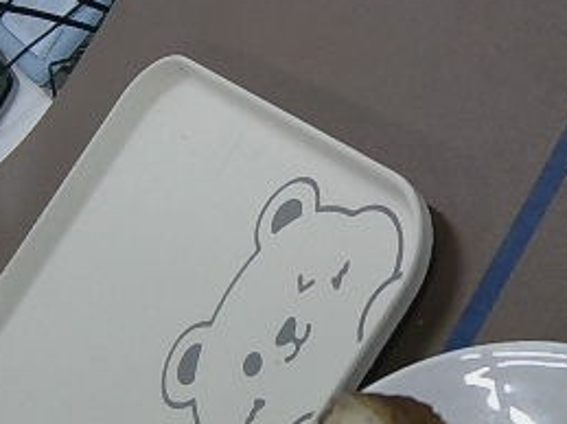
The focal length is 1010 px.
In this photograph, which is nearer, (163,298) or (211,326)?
(211,326)

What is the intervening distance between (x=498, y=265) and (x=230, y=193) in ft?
0.52

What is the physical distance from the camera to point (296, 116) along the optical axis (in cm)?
44.3

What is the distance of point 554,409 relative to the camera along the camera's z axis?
23.9cm

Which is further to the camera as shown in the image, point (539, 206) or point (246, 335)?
point (246, 335)

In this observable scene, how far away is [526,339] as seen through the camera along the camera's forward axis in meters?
0.30

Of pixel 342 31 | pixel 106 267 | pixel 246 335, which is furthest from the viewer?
pixel 106 267

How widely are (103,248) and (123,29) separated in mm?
167

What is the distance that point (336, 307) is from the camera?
0.36 m

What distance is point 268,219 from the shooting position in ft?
1.37

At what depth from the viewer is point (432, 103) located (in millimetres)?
379

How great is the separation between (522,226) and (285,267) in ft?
0.36

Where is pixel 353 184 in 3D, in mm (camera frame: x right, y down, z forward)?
(27, -10, 387)

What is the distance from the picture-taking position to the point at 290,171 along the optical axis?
422 mm

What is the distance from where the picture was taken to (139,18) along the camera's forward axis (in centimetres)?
60.9

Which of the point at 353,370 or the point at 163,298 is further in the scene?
the point at 163,298

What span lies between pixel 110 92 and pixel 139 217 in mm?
120

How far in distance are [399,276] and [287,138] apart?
0.11 meters

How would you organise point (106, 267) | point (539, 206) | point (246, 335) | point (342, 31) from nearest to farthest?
point (539, 206)
point (246, 335)
point (342, 31)
point (106, 267)

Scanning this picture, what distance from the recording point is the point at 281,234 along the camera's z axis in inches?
16.04

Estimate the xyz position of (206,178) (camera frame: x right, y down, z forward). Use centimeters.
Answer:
(-3.4, -1.6, 47.0)

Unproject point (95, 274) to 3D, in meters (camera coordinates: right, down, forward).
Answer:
(-0.089, 0.030, 0.503)

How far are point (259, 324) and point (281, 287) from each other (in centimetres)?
1.6
